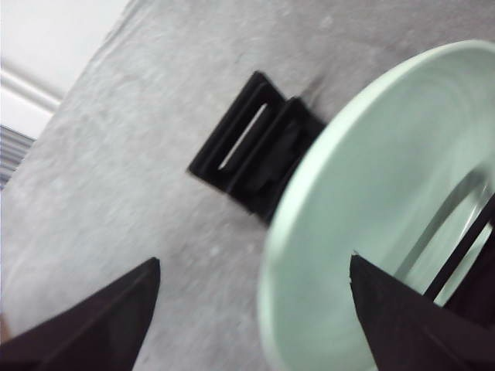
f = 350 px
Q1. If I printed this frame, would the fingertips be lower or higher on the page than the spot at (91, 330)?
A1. Higher

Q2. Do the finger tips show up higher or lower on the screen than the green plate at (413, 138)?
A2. Lower

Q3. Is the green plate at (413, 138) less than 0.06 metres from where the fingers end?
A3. No

